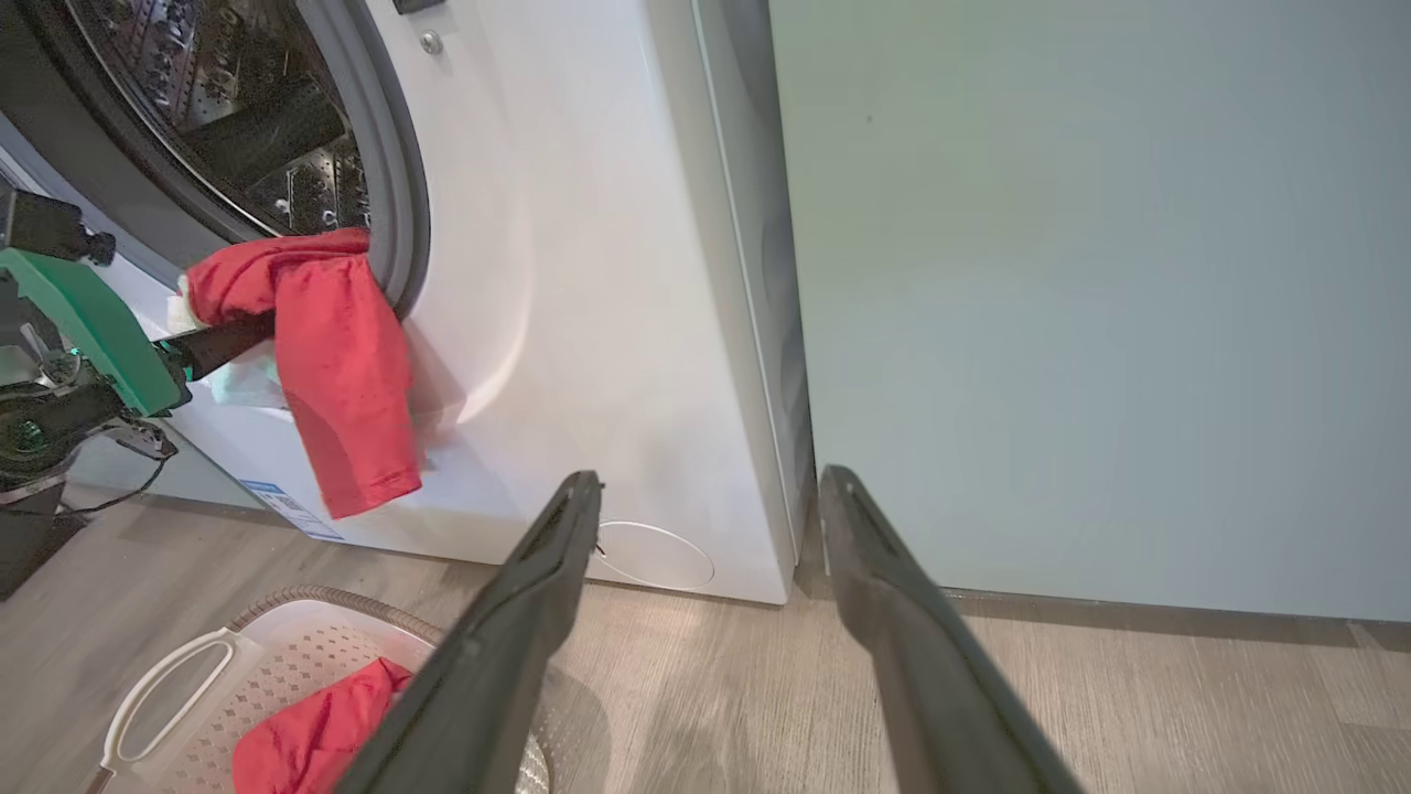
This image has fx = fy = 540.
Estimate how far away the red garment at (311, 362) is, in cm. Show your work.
Actual size ≈ 18.2 cm
Opposite edges: (268, 239), (365, 511)
Size in the image = sqrt((365 - 268)^2 + (511 - 239)^2) = 289 px
Distance from the camera = focal length * actual size / size in the image = 540 * 18.2 / 289 = 34.0 cm
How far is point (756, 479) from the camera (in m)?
0.346
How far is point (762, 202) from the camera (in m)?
0.240
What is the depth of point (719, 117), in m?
0.208
